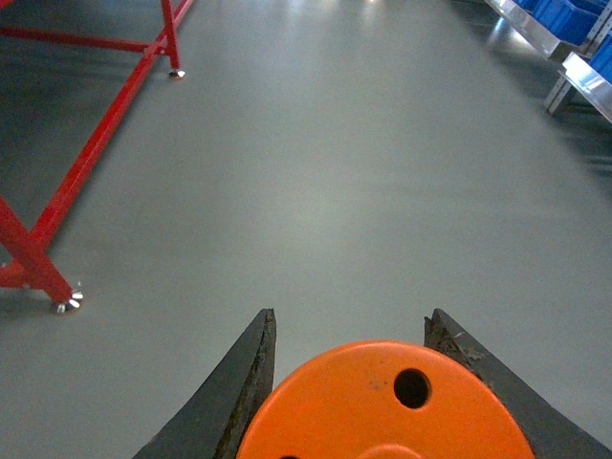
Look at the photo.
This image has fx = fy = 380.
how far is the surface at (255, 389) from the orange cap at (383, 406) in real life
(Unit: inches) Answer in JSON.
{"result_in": 0.9}
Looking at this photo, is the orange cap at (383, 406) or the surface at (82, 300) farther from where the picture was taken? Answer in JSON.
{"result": "surface at (82, 300)"}
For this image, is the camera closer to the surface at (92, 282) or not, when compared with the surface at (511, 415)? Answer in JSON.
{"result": false}
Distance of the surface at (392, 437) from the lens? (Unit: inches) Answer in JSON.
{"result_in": 2.4}
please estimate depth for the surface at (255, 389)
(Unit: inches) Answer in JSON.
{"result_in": 2.8}
